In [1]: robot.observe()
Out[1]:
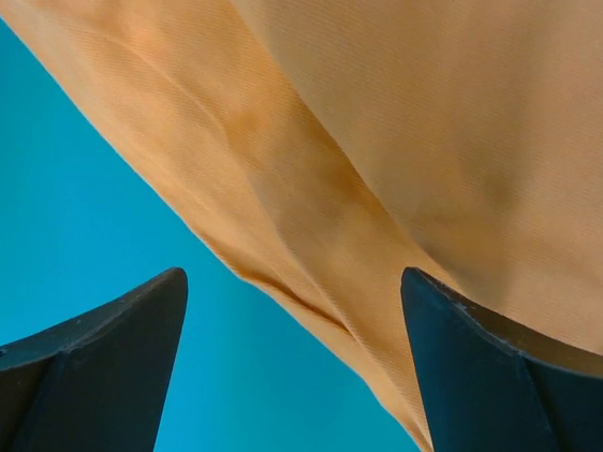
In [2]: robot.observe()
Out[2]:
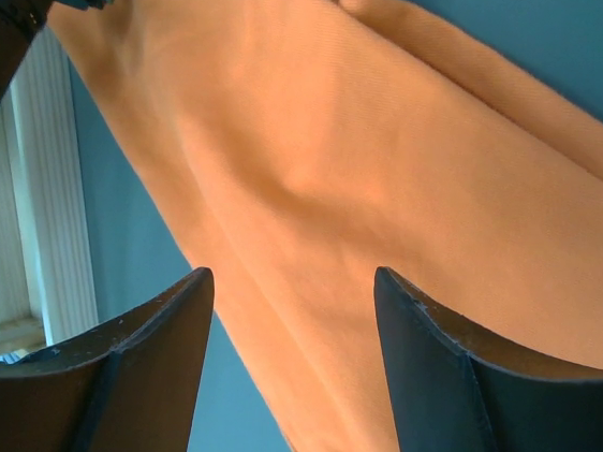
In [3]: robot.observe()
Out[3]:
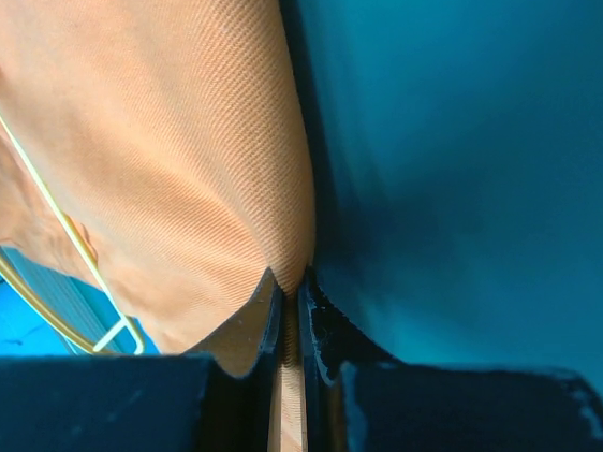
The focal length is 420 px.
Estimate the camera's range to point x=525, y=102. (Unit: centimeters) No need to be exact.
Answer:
8
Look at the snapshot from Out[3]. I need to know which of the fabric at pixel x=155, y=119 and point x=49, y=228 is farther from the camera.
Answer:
point x=49, y=228
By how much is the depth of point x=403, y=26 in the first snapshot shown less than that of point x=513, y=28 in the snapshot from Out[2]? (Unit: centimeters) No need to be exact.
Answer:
4
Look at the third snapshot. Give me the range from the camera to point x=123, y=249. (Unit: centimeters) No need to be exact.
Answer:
24
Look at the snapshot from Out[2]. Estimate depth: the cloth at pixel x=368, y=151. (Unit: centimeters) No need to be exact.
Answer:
20
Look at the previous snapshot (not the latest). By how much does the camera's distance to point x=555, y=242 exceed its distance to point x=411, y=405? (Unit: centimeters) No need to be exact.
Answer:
6
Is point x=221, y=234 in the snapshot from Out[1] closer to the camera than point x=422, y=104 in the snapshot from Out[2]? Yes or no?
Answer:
no
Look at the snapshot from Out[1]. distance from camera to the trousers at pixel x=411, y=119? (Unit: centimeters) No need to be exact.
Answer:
14
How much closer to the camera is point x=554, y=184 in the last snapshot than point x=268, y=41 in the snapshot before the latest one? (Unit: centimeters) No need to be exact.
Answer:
14
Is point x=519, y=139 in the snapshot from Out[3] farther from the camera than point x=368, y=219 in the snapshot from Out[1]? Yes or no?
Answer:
no
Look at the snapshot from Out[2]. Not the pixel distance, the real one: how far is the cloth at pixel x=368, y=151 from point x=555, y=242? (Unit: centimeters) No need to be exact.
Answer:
9
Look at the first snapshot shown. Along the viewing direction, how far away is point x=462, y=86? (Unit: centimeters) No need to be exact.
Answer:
14
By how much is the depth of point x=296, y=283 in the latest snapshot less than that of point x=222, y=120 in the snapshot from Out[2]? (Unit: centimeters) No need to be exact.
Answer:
13
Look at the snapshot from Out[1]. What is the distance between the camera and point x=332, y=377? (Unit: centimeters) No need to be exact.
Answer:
24
